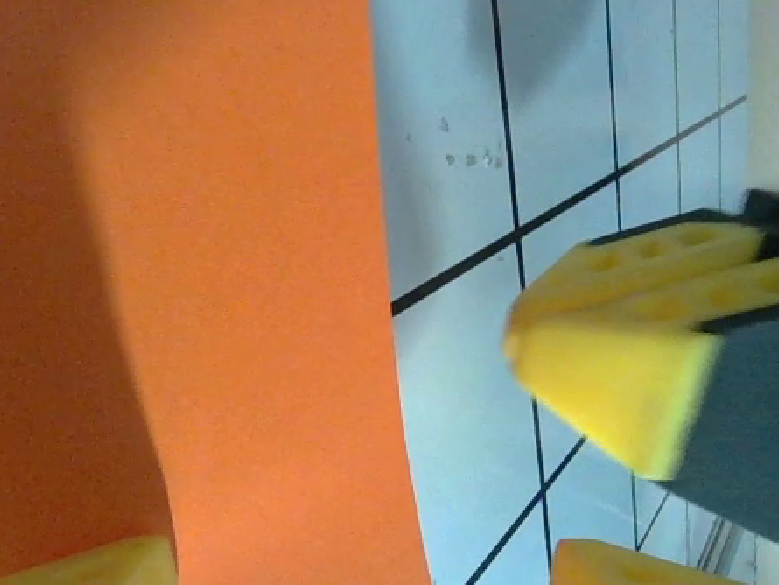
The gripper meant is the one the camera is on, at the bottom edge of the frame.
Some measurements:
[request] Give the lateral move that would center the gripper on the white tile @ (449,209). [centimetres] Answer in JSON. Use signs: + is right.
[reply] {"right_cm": 2.6}
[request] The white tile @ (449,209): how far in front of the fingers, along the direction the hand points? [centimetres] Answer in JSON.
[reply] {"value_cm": 12.2}
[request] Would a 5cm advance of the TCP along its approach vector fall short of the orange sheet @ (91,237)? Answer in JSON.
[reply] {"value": false}
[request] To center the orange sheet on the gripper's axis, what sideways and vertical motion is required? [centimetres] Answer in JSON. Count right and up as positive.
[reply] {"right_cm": -4.3, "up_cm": 3.5}
